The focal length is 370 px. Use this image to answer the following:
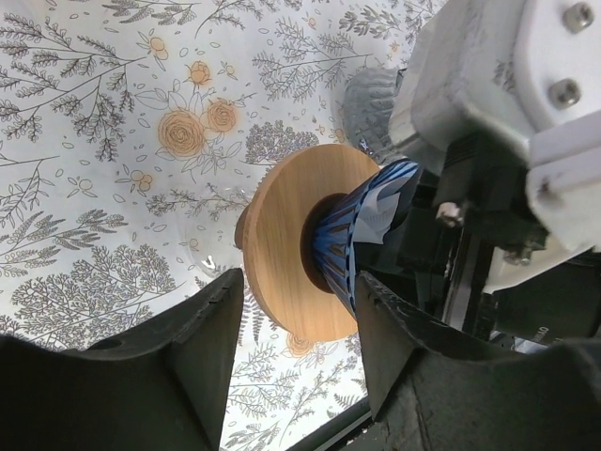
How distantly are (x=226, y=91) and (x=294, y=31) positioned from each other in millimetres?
106

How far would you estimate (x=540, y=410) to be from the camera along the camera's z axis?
0.039 metres

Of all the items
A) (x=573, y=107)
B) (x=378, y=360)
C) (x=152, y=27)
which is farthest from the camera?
(x=152, y=27)

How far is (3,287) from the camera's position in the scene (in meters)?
0.242

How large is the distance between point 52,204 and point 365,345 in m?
0.245

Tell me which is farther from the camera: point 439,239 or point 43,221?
point 43,221

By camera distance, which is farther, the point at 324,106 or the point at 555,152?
the point at 324,106

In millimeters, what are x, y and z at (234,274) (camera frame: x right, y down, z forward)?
(-24, 17, 133)

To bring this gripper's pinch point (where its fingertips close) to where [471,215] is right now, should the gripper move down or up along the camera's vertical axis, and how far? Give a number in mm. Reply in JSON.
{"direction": "up", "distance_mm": 22}

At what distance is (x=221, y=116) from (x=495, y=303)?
27.9cm

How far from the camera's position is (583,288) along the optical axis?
0.122 m

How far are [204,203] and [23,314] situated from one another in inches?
5.98

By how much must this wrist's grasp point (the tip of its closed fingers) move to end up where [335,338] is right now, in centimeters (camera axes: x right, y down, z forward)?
(2.3, 4.8, 7.5)

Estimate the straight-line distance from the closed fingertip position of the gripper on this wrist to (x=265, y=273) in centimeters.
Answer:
4.7

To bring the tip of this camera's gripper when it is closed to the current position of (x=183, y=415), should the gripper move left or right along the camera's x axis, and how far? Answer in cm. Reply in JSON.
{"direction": "left", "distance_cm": 2.3}

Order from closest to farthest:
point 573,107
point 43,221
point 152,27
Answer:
point 573,107 < point 43,221 < point 152,27

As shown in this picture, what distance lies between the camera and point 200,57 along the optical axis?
314 mm

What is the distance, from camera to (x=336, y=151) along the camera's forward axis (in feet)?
0.717

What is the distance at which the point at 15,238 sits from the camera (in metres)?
0.245

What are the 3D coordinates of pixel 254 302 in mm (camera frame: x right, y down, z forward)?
(-47, 71, 358)

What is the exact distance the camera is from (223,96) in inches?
12.93

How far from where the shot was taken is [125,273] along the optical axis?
0.287 m

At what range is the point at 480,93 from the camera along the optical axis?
69 millimetres

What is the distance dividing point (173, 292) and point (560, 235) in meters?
0.297

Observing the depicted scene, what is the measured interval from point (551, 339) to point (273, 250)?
0.417 ft

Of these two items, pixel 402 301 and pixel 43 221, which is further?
pixel 43 221

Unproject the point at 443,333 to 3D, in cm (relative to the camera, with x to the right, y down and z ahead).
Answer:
(3.2, 2.3, 8.1)
